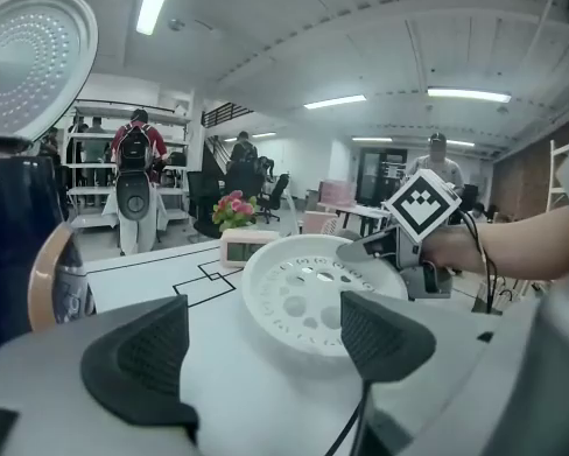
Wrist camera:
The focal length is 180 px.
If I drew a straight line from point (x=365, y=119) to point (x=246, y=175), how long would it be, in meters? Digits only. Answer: 4.26
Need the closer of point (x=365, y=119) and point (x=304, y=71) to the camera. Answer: point (x=304, y=71)
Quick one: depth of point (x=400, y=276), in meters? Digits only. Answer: 0.23
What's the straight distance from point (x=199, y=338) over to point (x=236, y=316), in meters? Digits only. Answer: 0.06
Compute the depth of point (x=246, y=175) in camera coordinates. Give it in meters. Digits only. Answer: 1.85
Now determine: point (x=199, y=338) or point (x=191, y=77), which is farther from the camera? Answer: point (x=191, y=77)
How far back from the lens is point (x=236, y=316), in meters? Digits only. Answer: 0.25
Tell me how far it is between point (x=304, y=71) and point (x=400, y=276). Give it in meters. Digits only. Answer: 3.40
